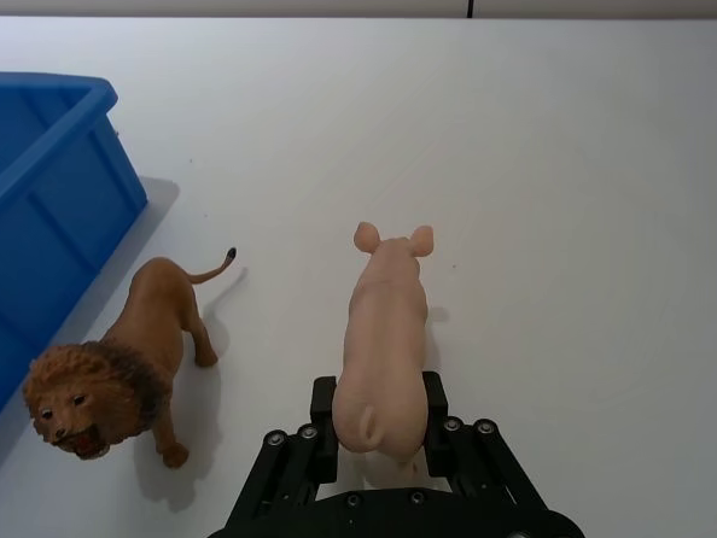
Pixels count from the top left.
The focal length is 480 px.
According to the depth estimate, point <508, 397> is 193mm from the camera.
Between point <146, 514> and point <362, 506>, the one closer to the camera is point <362, 506>.
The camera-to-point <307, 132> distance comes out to 322mm.
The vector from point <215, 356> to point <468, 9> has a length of 372mm.
